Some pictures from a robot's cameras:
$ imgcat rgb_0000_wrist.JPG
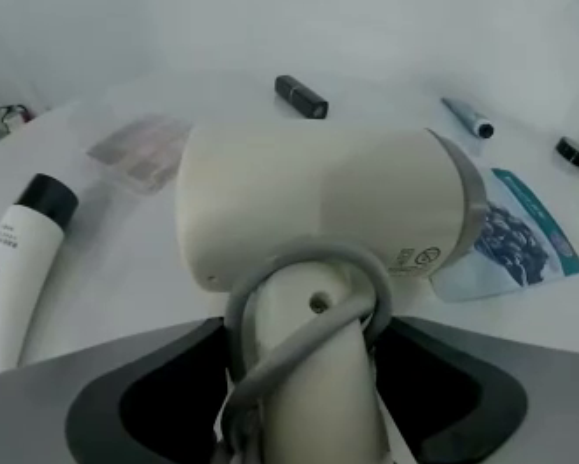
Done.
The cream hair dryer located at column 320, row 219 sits 3.3 in from the camera.
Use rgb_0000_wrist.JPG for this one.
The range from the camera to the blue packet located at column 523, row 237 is 6.0 in.
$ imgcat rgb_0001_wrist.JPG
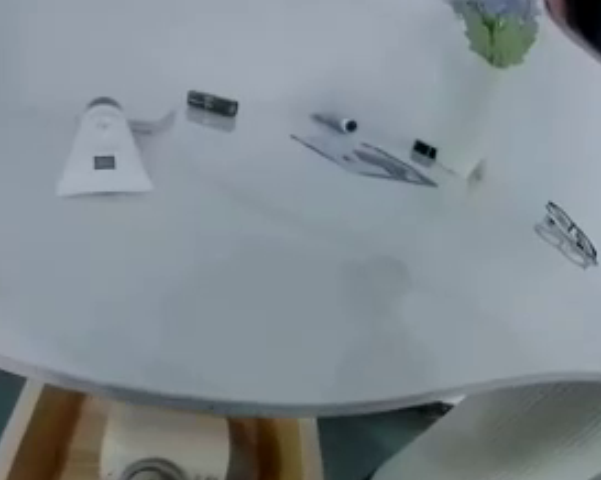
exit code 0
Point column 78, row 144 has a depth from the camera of 7.1 in.
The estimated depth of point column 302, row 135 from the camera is 17.3 in.
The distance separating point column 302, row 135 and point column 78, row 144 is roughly 11.8 in.
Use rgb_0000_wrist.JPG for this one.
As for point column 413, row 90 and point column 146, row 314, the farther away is point column 413, row 90.
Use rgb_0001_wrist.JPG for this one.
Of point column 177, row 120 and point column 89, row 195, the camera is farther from point column 177, row 120.
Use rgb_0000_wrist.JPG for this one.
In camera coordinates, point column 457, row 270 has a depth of 5.6 in.
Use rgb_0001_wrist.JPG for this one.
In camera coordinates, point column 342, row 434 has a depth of 38.6 in.
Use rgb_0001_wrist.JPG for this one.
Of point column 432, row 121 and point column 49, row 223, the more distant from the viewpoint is point column 432, row 121.
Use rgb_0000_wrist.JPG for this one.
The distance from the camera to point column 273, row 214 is 3.2 in.
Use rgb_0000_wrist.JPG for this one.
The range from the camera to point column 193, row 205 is 3.2 in.
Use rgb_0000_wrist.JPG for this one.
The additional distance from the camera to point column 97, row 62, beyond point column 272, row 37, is 7.8 in.
